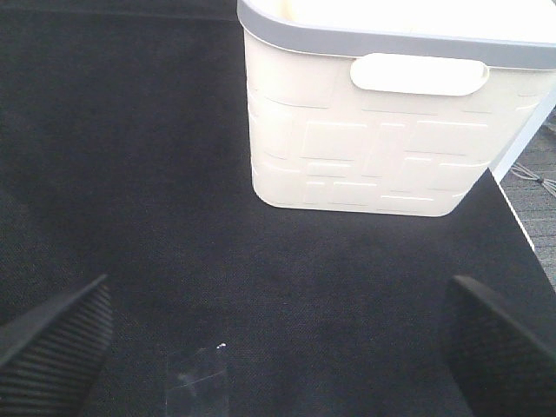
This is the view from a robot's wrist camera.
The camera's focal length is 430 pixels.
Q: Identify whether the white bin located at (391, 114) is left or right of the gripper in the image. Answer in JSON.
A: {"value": "right"}
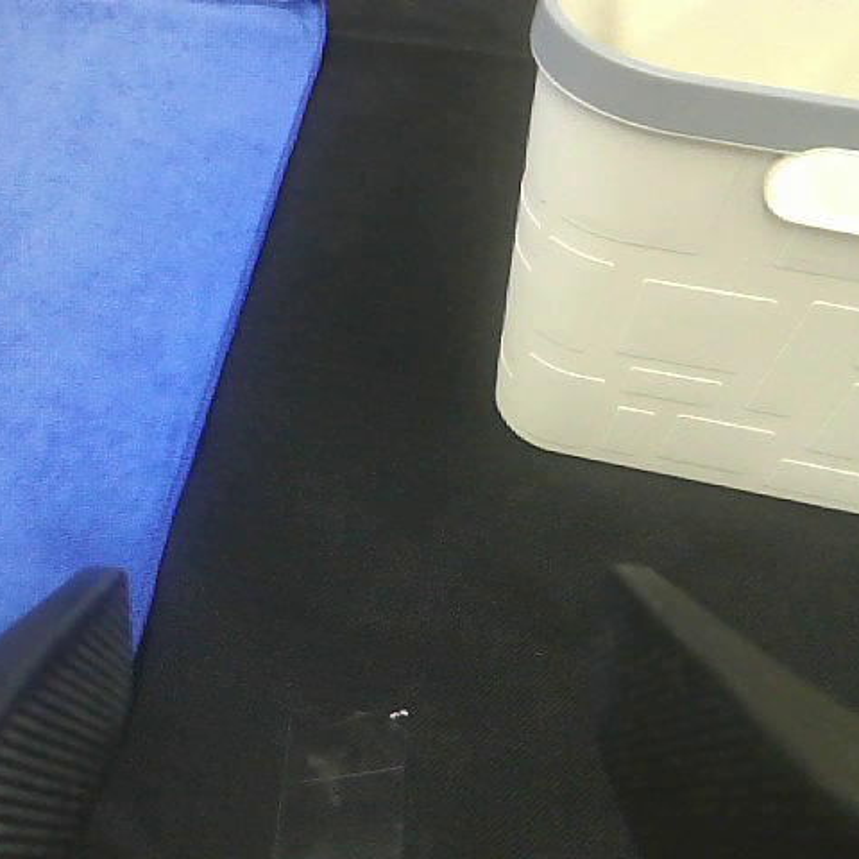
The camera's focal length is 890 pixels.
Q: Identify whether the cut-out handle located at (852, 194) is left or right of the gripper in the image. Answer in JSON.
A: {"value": "right"}
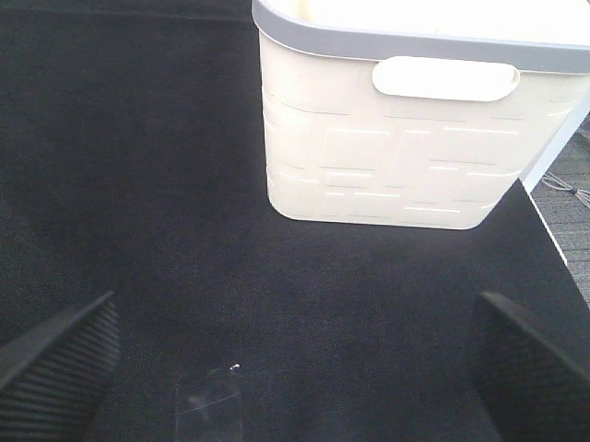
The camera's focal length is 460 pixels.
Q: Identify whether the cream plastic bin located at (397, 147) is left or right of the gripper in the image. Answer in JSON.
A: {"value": "right"}
